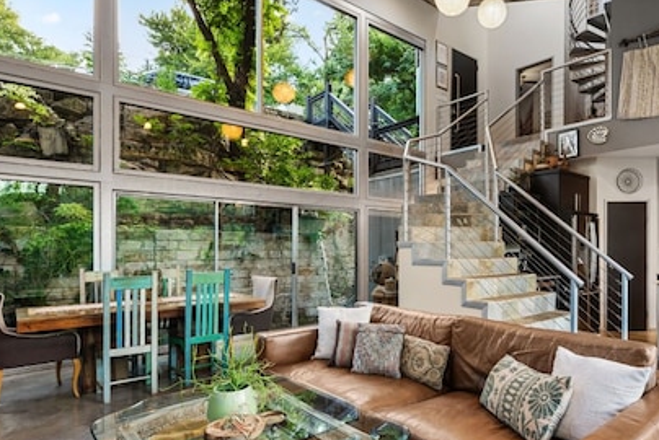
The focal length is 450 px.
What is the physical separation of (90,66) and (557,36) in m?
7.61

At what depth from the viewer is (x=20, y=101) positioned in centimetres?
450

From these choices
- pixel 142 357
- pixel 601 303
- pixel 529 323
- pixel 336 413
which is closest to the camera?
pixel 336 413

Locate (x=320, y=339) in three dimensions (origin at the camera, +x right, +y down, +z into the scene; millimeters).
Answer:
(-40, 888, 3429)

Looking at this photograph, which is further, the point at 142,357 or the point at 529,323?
the point at 142,357

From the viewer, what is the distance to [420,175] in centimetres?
671

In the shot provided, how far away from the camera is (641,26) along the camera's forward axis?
5.18 metres

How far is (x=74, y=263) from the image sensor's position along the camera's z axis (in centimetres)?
467

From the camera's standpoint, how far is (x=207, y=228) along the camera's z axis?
17.6ft

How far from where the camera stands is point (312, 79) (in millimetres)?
6298

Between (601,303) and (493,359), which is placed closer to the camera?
(493,359)

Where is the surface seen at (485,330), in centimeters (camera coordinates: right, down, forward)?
(96, 67, 266)

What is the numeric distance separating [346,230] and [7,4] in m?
4.27

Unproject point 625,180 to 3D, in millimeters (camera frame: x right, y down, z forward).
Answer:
(4346, -584, 6074)

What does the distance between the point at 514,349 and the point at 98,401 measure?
3302 millimetres

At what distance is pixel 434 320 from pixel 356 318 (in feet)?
2.04

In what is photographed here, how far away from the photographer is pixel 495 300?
404cm

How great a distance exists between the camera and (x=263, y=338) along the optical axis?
3.43 m

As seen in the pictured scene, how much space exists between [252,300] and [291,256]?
1330 millimetres

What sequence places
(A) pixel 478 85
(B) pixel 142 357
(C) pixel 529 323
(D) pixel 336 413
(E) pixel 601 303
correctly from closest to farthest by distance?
(D) pixel 336 413, (C) pixel 529 323, (B) pixel 142 357, (E) pixel 601 303, (A) pixel 478 85

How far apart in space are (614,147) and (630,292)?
215 cm

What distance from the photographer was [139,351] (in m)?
4.00
